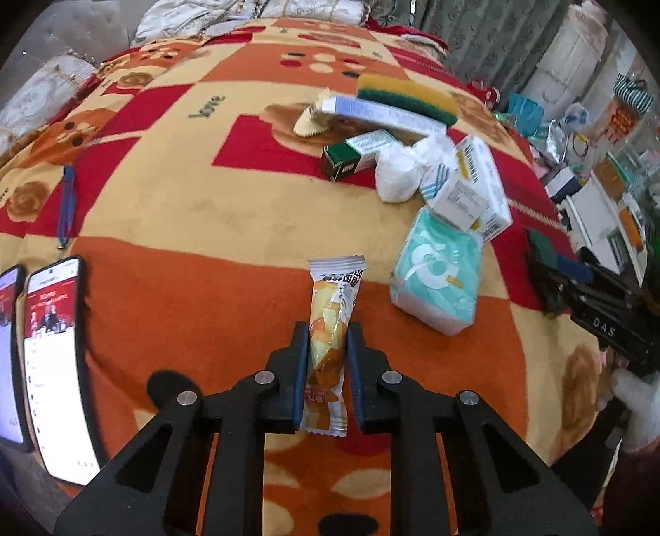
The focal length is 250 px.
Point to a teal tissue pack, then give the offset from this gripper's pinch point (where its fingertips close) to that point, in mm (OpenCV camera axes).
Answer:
[437, 274], offset (57, -32, -7)

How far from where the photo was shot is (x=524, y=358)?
14.6cm

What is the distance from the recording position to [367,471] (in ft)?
0.326

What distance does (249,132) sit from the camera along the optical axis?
202 millimetres

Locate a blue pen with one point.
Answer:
[66, 205]

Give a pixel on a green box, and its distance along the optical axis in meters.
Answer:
[350,158], 0.174 meters

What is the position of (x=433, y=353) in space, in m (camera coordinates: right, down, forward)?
(0.064, 0.050, 0.138)

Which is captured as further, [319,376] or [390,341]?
[390,341]

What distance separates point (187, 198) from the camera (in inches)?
6.25

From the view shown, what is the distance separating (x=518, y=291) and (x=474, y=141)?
0.457 ft

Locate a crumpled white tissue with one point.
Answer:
(402, 171)

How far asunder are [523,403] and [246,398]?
7.63 inches

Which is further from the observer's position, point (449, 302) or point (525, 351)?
point (525, 351)

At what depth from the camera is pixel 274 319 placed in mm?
133

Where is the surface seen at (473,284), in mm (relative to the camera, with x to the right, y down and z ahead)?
(87, 9, 134)

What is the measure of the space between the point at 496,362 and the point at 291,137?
24.7cm

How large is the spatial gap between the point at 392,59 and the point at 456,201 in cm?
53.7

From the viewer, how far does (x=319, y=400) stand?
10.1 centimetres

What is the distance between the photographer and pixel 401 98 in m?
0.179

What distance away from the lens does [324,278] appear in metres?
0.126

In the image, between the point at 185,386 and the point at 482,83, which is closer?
the point at 185,386

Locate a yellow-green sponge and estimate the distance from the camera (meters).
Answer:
[406,99], 0.179 meters
